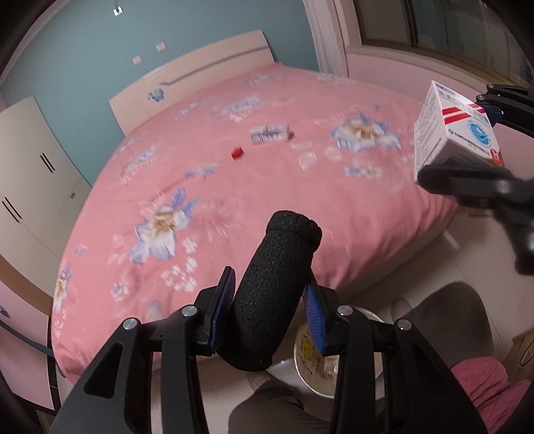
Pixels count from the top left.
greater camera distance (the bed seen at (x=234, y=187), the black foam tube) = bed
width (the black foam tube) (millimetres) = 31
dist the small white-and-blue box seen at (x=269, y=134) to the black foam tube seen at (x=270, y=294) (millimetres) = 566
